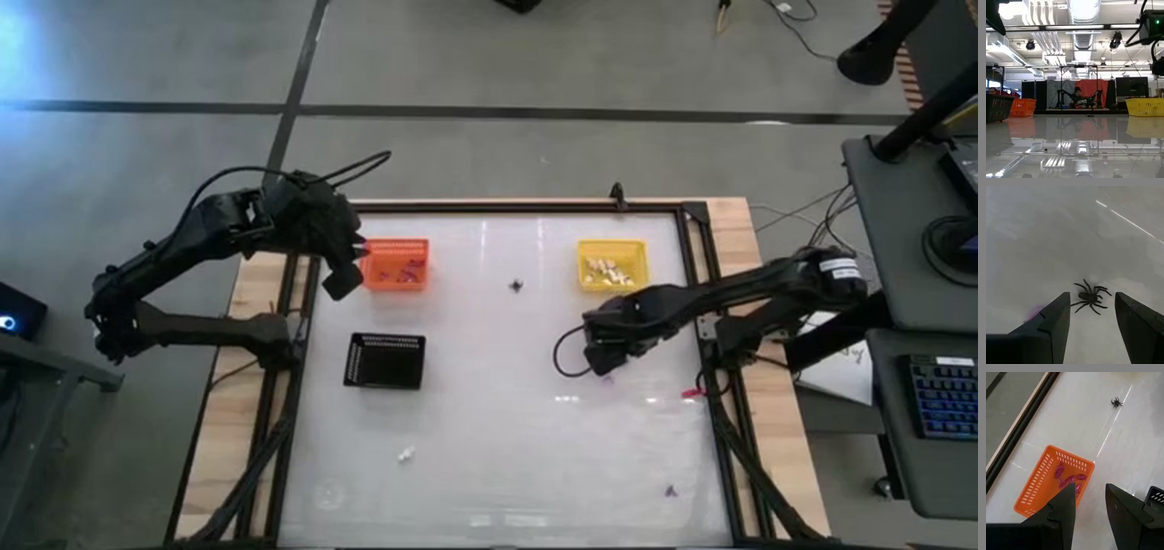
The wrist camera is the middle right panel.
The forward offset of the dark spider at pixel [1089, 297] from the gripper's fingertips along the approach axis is 1.0 inches.
